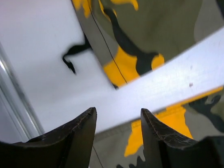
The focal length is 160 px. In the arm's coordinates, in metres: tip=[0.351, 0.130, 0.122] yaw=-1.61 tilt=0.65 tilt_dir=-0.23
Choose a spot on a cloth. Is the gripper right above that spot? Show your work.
Cloth: pixel (159, 23)
Where the gripper would land: (110, 88)
Offset right in the image ≈ 0.070 m
Offset up in the image ≈ 0.095 m
Image right, in the arm's axes = (cos(yaw), sin(yaw)) = (cos(-1.61), sin(-1.61)) = (-0.039, -0.999)
Image up, in the arm's axes = (-sin(yaw), cos(yaw)) = (0.999, -0.039)
Move = offset right × image right + offset up × image up = 0.070 × (-0.039, -0.999) + 0.095 × (0.999, -0.039) = (0.092, -0.074) m
Goal = tip + move = (0.351, 0.130) + (0.092, -0.074) = (0.443, 0.056) m
Length of the move = √(0.092² + (-0.074)²) = 0.118 m
Lined up (within 0.02 m)? 0.118 ≥ 0.02, so no
